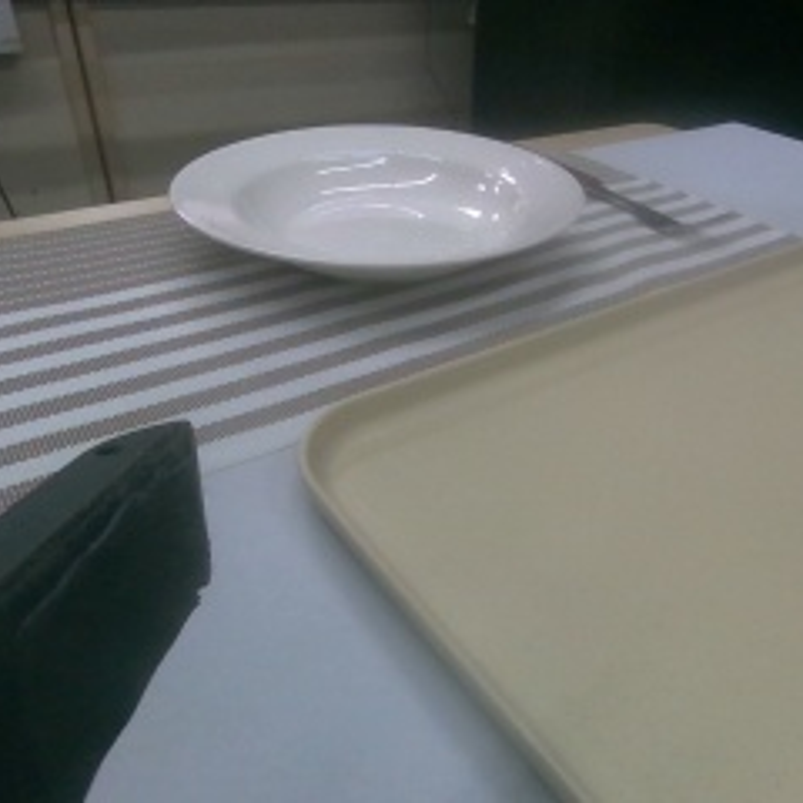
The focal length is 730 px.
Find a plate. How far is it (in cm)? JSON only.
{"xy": [359, 202], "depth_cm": 43.1}
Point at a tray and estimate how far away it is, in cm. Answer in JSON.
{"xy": [607, 493], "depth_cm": 23.9}
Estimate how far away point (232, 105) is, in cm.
148.1
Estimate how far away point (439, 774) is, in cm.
16.3
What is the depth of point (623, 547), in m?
0.220
